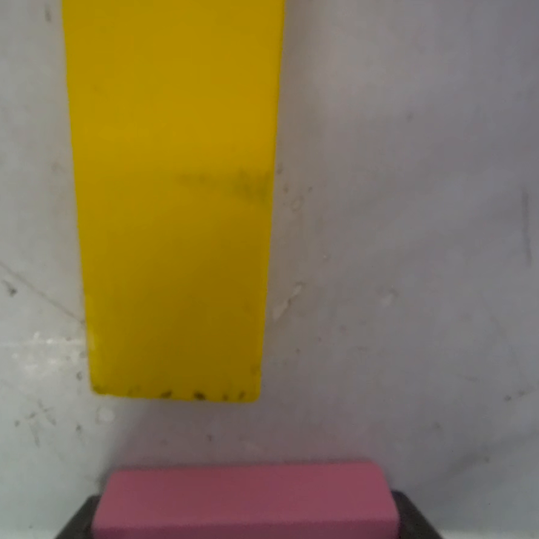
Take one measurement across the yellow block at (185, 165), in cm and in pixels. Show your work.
True size ≈ 3.0 cm
Edges: (73, 165), (274, 165)
Apparent size = 274 − 73 = 201 px
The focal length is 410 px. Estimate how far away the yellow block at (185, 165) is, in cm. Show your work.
Distance from the camera = focal length × true size / apparent size = 410 × 3.0 / 201 = 6.1 cm
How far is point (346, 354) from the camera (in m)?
0.086
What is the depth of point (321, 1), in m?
0.067
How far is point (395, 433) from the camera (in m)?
0.092
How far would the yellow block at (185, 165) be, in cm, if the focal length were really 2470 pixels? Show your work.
Distance from the camera = focal length × true size / apparent size = 2470 × 3.0 / 201 = 36.9 cm
